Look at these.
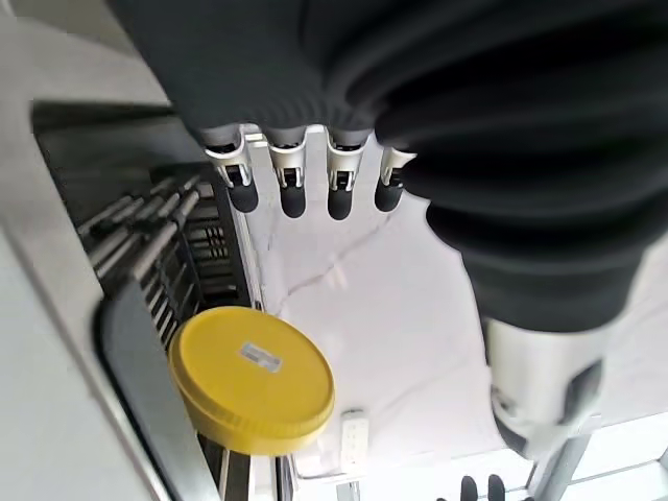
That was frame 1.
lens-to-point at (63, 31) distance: 9 cm
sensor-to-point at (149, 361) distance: 11 cm
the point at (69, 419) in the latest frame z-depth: 7 cm
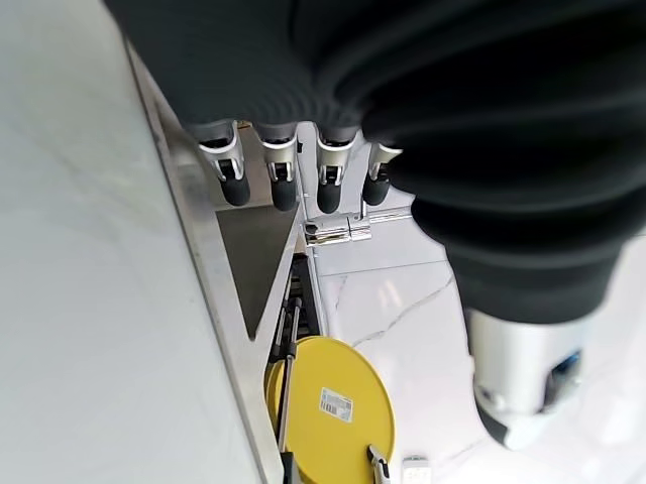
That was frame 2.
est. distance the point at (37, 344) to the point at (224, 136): 8 cm
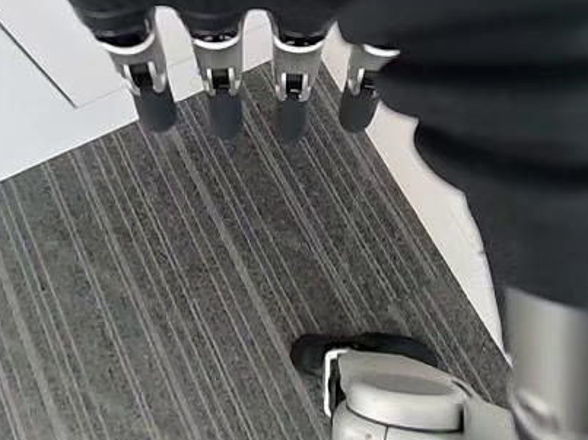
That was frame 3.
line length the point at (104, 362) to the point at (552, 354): 67 cm
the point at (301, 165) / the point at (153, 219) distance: 23 cm
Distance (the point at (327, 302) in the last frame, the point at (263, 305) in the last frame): 9 cm
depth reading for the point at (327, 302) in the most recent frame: 65 cm
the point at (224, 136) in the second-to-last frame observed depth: 11 cm
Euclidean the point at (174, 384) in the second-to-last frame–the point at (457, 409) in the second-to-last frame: 87 cm
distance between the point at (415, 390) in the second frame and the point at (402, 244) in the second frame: 38 cm
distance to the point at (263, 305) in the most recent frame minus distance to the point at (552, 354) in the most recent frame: 58 cm
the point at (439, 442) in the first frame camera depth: 96 cm
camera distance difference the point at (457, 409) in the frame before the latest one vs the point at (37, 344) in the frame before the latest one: 74 cm
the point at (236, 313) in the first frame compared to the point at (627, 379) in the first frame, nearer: The point at (236, 313) in the first frame
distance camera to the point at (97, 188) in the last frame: 69 cm
